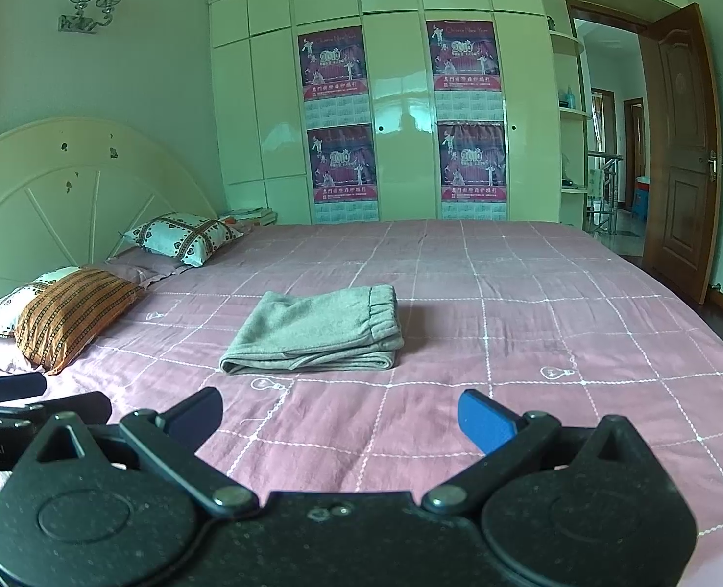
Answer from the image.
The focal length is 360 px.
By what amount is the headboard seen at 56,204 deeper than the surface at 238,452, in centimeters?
57 centimetres more distance.
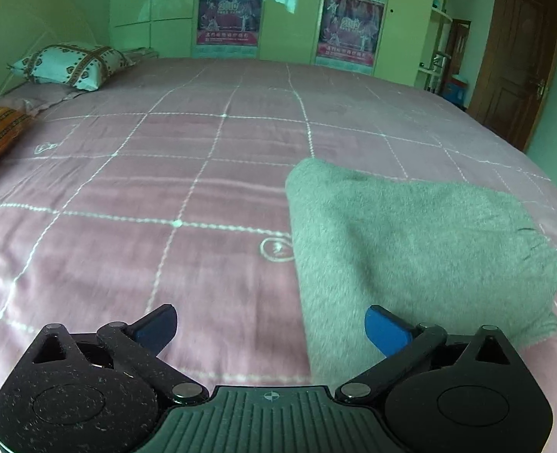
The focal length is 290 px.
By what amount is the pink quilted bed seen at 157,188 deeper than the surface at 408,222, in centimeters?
7 centimetres more distance.
